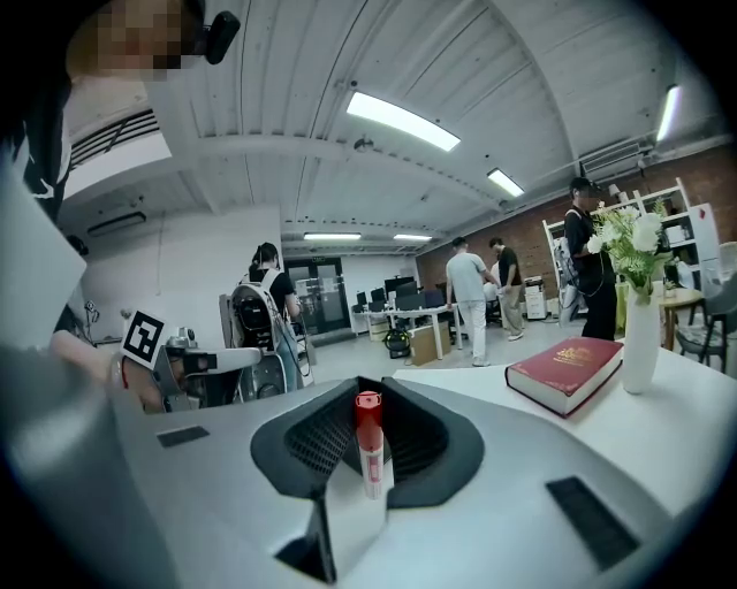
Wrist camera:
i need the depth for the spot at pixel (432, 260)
17.5 feet
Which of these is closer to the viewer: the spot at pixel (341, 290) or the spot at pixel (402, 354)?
The spot at pixel (402, 354)
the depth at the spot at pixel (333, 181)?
7.7 feet
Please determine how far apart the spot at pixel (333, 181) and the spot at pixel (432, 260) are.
13.1 feet
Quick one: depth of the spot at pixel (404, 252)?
17.5 feet
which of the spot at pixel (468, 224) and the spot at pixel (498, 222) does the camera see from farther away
The spot at pixel (468, 224)
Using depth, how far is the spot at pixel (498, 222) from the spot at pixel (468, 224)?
2.9 feet
